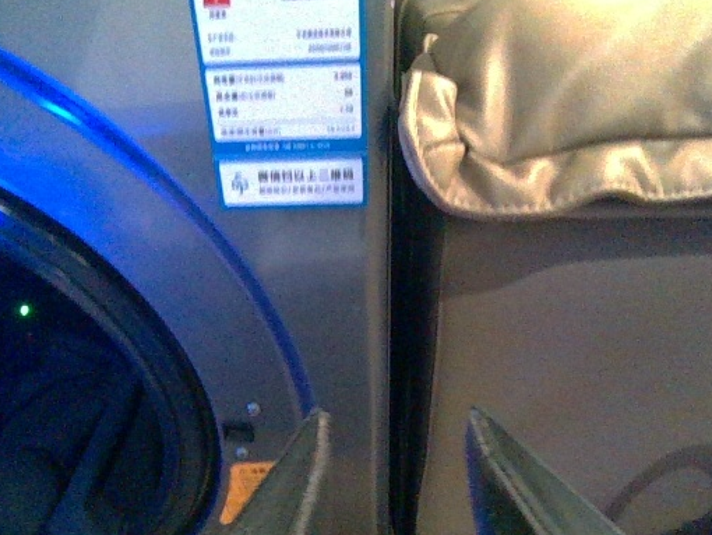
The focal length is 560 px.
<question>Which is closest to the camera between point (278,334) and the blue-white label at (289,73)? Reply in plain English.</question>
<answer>The blue-white label at (289,73), by the look of it.</answer>
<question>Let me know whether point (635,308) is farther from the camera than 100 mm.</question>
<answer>yes</answer>
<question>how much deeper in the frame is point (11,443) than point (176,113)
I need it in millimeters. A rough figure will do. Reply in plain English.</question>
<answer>233 mm.</answer>
